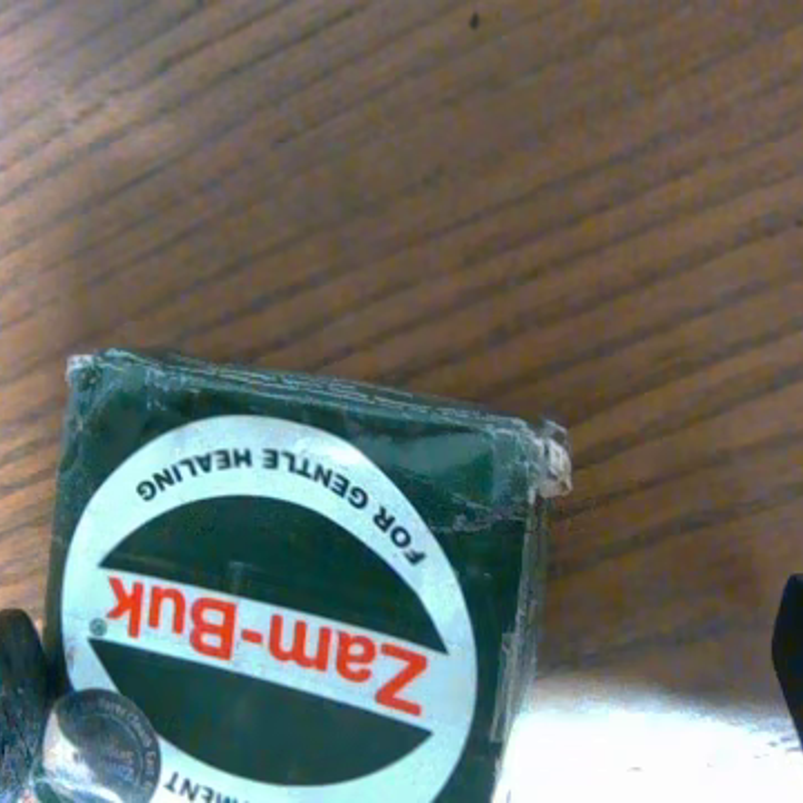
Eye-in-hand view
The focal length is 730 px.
Input: Tell me the sideways distance I'd have to cover to line up with the dark green Zam-Buk box at pixel [295, 583]. Answer in inches.
Output: Left by 0.4 in
Input: Measure how far the dark green Zam-Buk box at pixel [295, 583] sits above or below the gripper's centerline in the wrist view. Answer in inches.
Output: Up by 0.6 in
